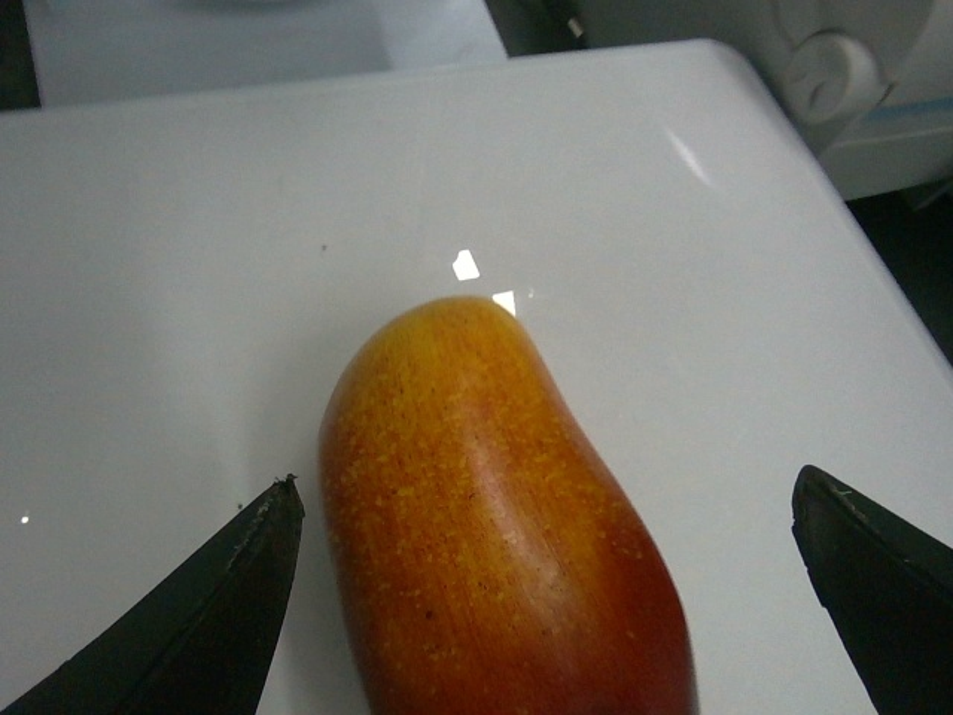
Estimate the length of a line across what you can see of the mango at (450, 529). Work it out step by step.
Physical size ≈ 5.5 cm
Endpoints: (332, 553), (624, 494)
Size in pixels = sqrt((624 - 332)^2 + (553 - 494)^2) = 298 px
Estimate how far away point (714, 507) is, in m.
0.177
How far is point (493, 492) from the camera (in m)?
0.103
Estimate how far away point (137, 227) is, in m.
0.172
